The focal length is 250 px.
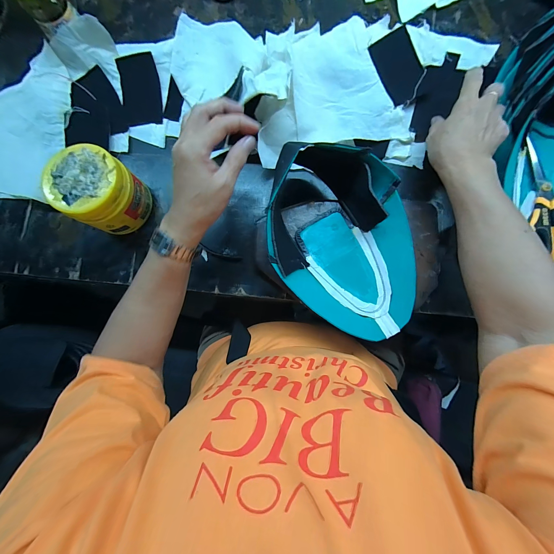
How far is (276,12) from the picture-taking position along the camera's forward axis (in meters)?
0.418

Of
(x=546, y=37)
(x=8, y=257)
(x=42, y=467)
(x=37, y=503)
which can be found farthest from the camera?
(x=8, y=257)

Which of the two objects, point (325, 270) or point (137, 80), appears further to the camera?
point (137, 80)

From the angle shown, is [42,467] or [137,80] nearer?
[42,467]

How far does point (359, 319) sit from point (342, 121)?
29.4cm

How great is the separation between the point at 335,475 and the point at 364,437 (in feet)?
0.122

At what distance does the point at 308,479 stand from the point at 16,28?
77.2 cm

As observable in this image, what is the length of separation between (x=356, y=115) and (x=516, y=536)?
0.455 metres

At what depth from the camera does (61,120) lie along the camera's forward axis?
38.0 centimetres

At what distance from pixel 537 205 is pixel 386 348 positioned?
1.063ft

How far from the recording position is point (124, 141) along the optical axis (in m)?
0.393

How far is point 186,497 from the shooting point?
16.3cm

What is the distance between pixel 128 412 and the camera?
0.239 meters

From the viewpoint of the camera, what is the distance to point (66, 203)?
0.291 meters

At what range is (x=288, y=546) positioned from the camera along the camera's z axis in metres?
0.143

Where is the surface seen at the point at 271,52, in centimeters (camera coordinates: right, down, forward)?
(-0.8, -31.9, 35.0)

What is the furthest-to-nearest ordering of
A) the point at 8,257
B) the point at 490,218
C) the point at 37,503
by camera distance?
the point at 8,257 → the point at 490,218 → the point at 37,503

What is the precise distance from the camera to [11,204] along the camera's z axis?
1.292 ft

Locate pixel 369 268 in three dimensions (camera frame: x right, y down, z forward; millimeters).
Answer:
(133, -12, 354)

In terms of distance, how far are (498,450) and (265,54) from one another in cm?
51.9

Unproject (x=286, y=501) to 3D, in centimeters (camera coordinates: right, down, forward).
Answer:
(0.6, 14.9, 16.4)

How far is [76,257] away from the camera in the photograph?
389mm
